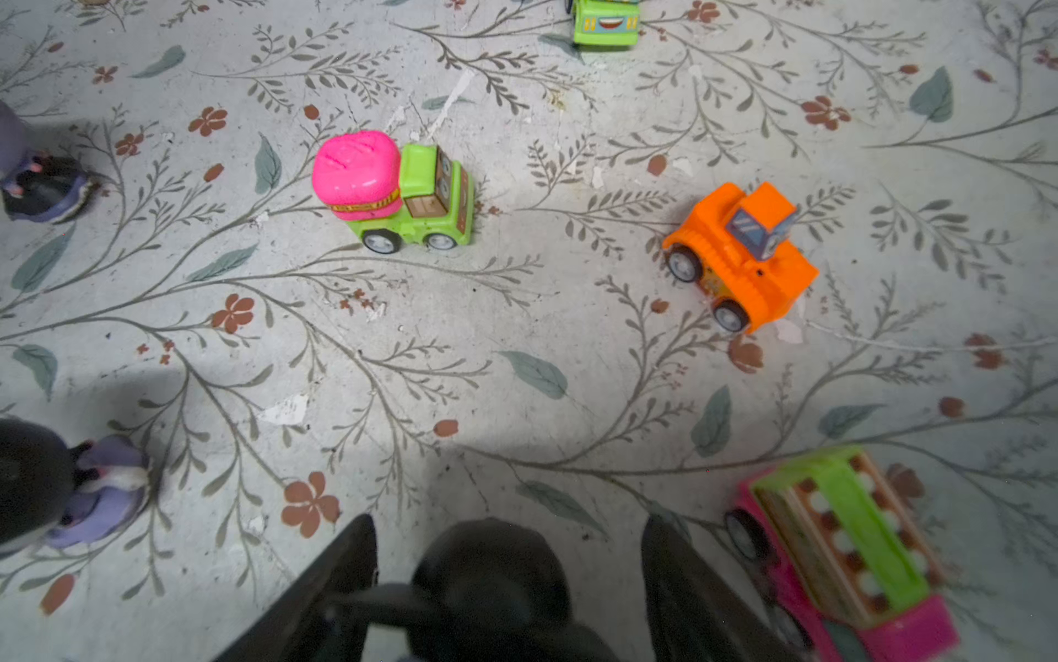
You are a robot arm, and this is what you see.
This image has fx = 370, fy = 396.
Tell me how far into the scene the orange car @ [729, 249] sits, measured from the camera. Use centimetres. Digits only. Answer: 11.9
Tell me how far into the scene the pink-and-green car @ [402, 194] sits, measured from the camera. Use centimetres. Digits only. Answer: 12.3
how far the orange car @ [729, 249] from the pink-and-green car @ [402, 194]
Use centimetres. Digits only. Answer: 10.8
